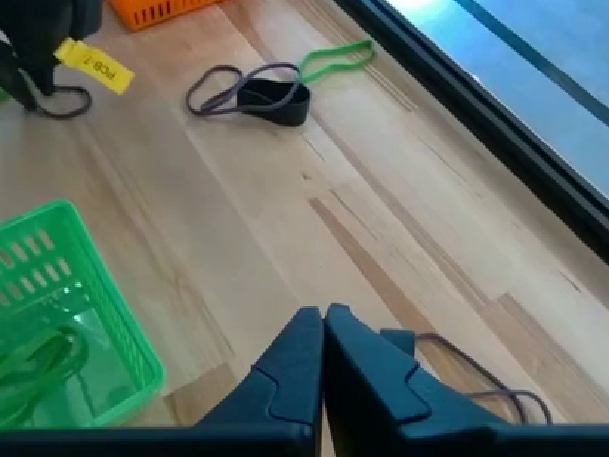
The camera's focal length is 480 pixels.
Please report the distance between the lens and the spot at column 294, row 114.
~34.3 centimetres.
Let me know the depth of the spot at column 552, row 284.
~30.0 centimetres.
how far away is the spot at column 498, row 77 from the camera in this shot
~173.4 centimetres.
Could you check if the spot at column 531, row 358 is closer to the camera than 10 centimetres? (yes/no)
No.
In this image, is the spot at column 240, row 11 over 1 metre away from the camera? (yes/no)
No.
